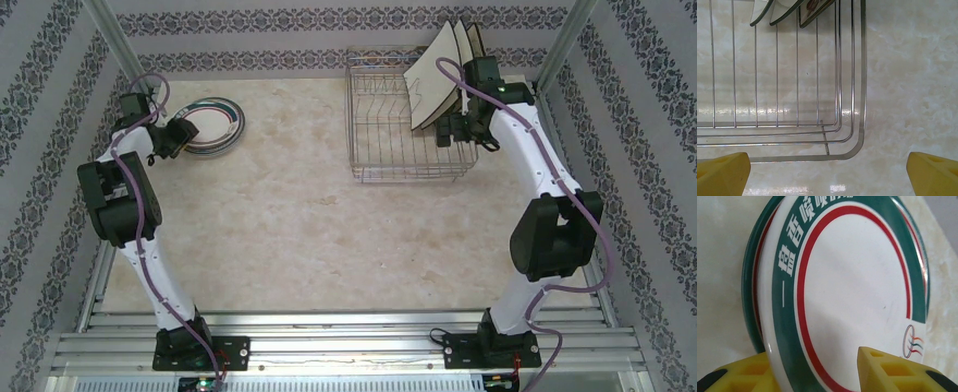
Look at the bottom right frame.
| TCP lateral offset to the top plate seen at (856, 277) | Right 2.3 cm |
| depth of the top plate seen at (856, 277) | 12.6 cm |
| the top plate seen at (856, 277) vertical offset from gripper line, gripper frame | Up 2.9 cm |
